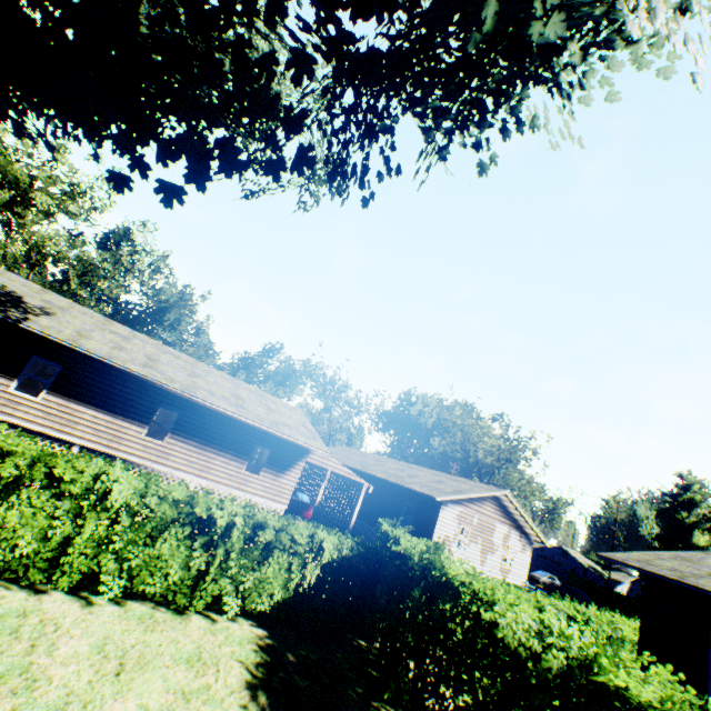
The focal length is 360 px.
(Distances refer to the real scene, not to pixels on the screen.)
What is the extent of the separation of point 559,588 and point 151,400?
44923 mm

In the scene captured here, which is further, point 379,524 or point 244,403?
point 244,403

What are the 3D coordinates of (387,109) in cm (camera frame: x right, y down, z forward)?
(55, -429, 620)

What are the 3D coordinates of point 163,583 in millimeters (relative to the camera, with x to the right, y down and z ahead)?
(-3811, 4540, 7070)

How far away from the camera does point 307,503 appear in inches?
922

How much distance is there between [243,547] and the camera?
324 inches

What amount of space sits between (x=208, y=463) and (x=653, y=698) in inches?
682

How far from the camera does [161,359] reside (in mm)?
18453

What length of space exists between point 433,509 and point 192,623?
17530 millimetres

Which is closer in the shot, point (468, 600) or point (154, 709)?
point (154, 709)

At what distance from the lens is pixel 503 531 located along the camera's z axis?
81.1 feet

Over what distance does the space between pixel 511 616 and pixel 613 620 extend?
1660 cm

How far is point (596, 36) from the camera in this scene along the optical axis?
24.7ft

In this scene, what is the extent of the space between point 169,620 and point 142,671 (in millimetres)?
1653

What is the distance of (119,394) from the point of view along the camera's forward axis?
51.7 ft

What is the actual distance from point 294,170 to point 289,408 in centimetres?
1740

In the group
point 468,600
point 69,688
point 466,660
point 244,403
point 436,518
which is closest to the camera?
point 69,688

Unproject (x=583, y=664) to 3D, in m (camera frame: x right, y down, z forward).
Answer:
(2.90, 3.93, 4.51)

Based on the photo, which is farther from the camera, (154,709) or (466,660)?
(466,660)

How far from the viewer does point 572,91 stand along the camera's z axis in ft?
23.6

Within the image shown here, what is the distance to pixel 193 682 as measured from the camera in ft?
18.6

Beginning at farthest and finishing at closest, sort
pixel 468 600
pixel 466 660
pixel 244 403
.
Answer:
1. pixel 244 403
2. pixel 468 600
3. pixel 466 660

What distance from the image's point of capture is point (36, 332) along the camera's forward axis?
14430mm
